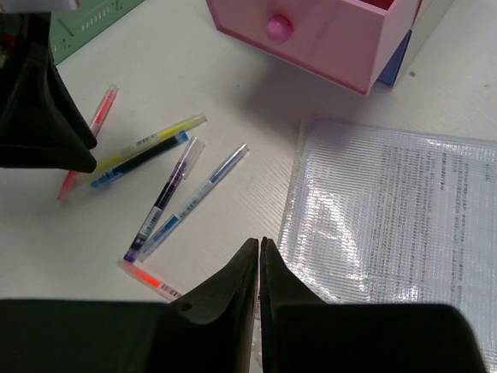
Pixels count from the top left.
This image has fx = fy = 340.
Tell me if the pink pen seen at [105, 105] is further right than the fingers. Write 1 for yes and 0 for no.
0
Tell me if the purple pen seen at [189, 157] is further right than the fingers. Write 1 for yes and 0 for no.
0
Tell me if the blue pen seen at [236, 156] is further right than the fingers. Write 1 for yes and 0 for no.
0
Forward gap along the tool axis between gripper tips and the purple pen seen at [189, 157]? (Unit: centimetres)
About 18.0 centimetres.
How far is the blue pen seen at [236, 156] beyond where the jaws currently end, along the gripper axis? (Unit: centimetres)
17.5 centimetres ahead.
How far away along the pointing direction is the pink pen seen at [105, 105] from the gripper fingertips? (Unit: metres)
0.249 metres.
